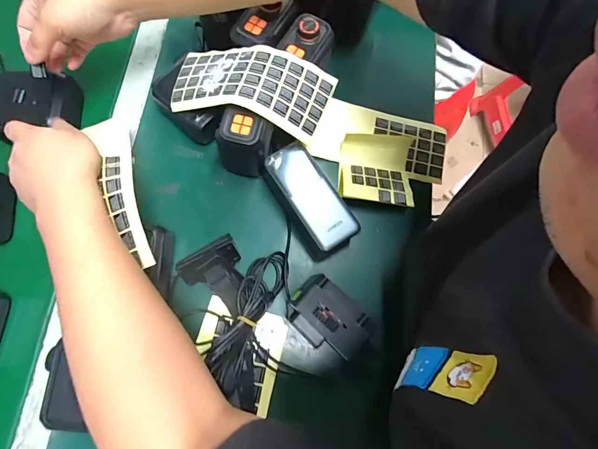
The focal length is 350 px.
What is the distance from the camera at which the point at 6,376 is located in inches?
16.88

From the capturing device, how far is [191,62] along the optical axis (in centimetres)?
40.7

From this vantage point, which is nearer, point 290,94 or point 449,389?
point 449,389

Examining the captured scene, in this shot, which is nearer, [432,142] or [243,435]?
[243,435]

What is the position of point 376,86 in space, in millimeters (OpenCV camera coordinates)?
(122, -222, 554)

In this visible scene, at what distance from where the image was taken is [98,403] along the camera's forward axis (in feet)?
0.714

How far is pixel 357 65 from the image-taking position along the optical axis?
1.743 ft

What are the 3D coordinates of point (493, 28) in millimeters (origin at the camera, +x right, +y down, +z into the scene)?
(133, -135, 241)

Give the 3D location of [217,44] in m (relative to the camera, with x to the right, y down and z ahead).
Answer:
(-0.114, -0.248, 0.457)

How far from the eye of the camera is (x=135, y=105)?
0.448 meters

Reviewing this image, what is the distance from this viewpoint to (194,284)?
0.407 m

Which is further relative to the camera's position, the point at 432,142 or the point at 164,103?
the point at 432,142

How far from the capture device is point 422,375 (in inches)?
10.32

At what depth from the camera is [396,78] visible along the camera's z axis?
54.4 centimetres

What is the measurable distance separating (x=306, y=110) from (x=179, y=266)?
0.227 meters

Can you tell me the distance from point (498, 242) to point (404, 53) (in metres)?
0.386

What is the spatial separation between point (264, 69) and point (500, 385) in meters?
0.340

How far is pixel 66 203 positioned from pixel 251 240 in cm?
21.1

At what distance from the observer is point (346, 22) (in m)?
0.478

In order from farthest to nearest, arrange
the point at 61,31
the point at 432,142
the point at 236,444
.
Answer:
the point at 432,142, the point at 61,31, the point at 236,444

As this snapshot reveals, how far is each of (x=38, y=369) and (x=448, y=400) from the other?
1.374 feet

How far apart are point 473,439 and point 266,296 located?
9.15 inches

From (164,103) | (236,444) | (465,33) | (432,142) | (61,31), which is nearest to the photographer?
(236,444)
